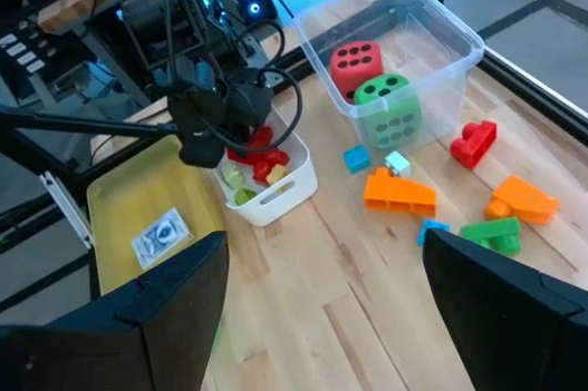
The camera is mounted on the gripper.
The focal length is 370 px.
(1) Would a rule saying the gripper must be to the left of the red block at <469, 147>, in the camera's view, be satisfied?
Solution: Yes.
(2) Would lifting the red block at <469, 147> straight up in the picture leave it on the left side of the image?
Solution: No.
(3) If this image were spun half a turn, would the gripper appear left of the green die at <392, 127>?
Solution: No.
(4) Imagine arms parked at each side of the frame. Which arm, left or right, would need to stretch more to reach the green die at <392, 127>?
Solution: Left.
